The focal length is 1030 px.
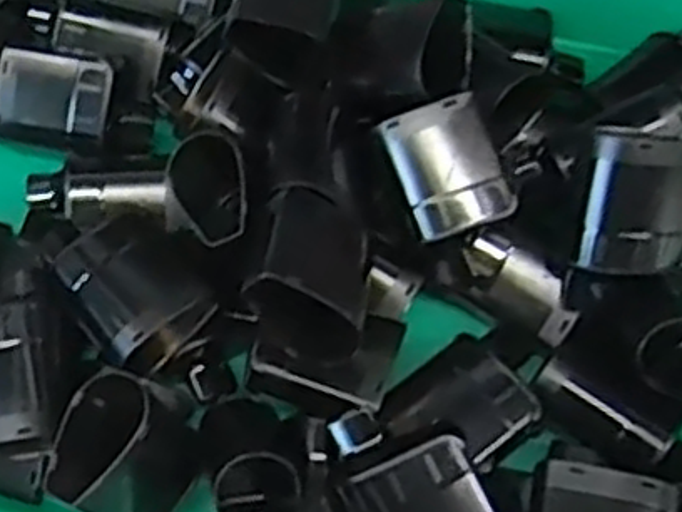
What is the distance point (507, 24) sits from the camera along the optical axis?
1.277ft

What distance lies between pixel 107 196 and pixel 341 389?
4.10 inches

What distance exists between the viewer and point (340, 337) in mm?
292

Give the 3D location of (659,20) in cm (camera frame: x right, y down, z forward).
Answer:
(11.4, -8.6, 39.6)

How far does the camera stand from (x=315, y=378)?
0.996 ft

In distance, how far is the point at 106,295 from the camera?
0.305 metres

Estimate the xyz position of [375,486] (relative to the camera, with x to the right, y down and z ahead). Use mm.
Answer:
(8, 63, 288)

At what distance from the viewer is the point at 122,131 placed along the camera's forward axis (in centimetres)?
35.7

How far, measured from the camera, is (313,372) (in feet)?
0.991

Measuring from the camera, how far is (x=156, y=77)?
1.198ft

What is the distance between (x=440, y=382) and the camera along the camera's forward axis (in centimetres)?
33.2

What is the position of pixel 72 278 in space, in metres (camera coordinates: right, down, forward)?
(-0.083, 0.007, 0.308)

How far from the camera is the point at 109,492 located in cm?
29.9

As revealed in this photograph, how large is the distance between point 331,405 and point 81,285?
84 millimetres

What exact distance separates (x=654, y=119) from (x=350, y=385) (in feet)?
0.426
